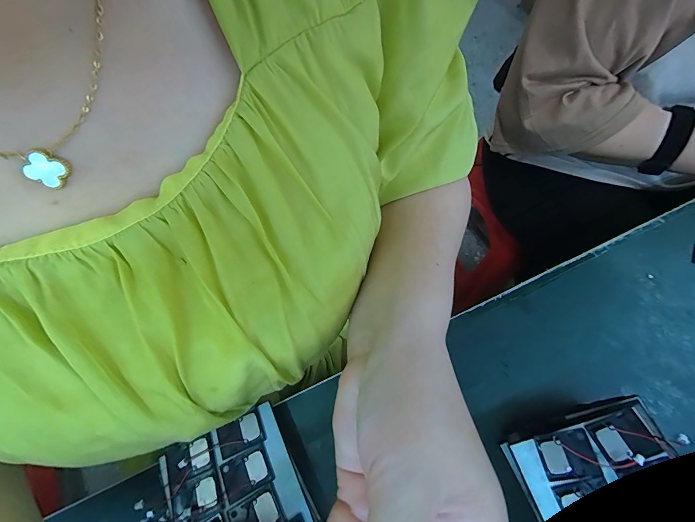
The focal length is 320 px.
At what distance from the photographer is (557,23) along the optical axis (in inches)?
13.55

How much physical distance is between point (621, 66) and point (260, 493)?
531 millimetres

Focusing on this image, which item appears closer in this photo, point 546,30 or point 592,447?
point 592,447

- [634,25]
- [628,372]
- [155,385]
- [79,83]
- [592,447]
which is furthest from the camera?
[634,25]

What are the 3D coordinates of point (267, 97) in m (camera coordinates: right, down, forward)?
(-0.032, -0.066, 0.129)

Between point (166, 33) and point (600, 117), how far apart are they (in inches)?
17.64

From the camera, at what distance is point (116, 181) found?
13.3 cm

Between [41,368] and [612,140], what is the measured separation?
1.760 feet

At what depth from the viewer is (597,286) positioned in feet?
0.986

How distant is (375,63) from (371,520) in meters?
0.183

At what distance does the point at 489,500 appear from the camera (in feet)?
0.388

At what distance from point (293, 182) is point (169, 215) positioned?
5.2 centimetres

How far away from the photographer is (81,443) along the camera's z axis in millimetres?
147

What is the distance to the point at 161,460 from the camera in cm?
21.9

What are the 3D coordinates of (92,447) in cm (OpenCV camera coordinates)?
(-11.9, 8.7, 15.0)

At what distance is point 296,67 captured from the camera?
130 mm

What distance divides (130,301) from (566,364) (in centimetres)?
31.5

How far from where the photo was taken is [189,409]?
15.4 cm

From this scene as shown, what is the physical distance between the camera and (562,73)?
1.173ft

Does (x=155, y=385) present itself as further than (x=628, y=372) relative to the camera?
No

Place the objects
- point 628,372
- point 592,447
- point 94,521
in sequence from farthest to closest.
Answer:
point 628,372
point 94,521
point 592,447

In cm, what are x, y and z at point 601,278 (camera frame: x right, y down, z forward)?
(24.0, 1.7, 30.4)
